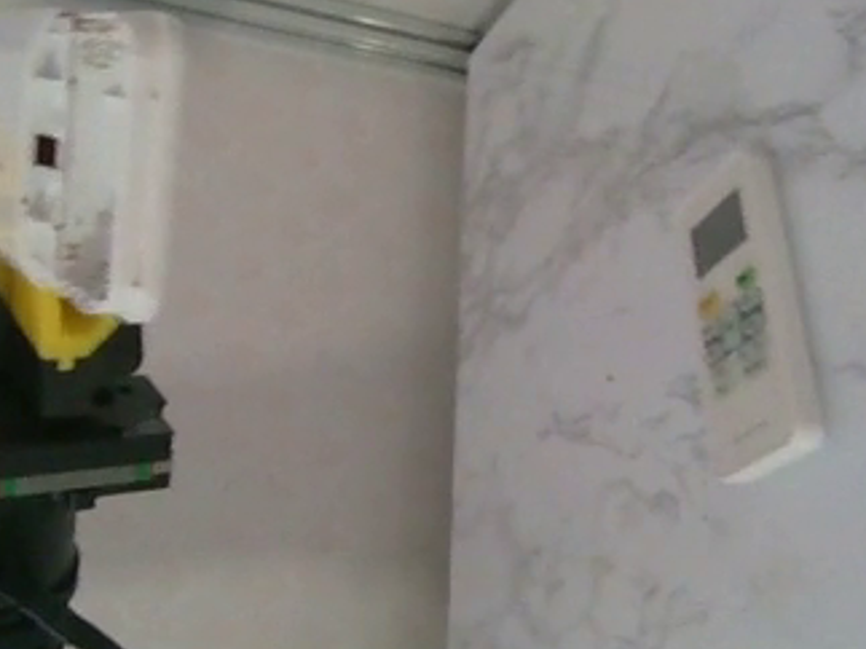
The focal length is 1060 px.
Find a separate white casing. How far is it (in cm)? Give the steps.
Location: (71, 156)
Endpoints: (62, 297), (70, 12)
Apparent span = sqrt((70 - 62)^2 + (297 - 12)^2) = 285 px
Actual span: about 5.1 cm
Distance from the camera = focal length * actual span / apparent span = 1060 * 5.1 / 285 = 19.0 cm
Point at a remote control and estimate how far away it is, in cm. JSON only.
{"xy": [746, 320], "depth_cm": 41.8}
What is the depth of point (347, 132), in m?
0.857
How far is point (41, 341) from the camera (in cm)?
25.2
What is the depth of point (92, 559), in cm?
72.0
